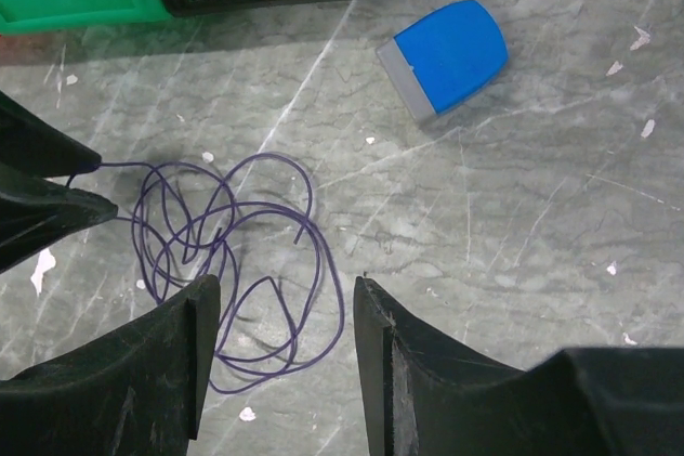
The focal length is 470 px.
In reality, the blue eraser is 2.1 inches wide.
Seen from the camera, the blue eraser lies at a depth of 8.6 inches.
